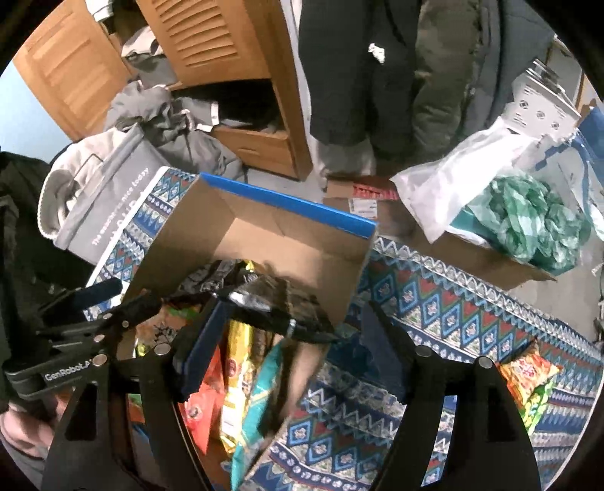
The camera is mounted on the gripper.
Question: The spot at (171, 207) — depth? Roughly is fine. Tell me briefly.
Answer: The depth of the spot at (171, 207) is 42 cm.

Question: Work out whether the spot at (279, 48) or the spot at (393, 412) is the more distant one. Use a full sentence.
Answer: Between the spot at (279, 48) and the spot at (393, 412), the more distant from the lens is the spot at (279, 48).

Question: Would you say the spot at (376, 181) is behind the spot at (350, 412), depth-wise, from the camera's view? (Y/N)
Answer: Y

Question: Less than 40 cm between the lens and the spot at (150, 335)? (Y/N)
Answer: Y

